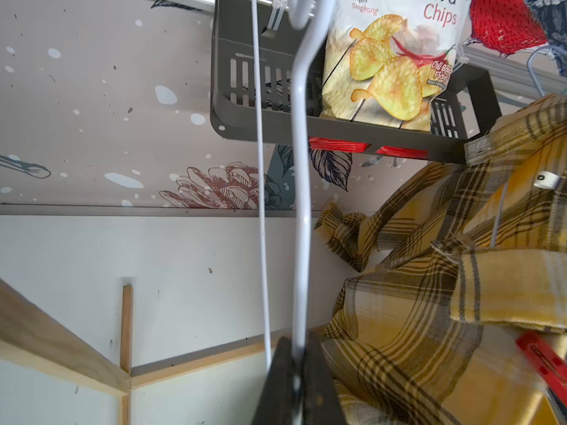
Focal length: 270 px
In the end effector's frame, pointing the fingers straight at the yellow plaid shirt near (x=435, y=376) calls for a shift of 10.0 centimetres to the right and 10.4 centimetres down.
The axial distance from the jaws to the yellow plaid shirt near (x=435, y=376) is 5.3 centimetres.
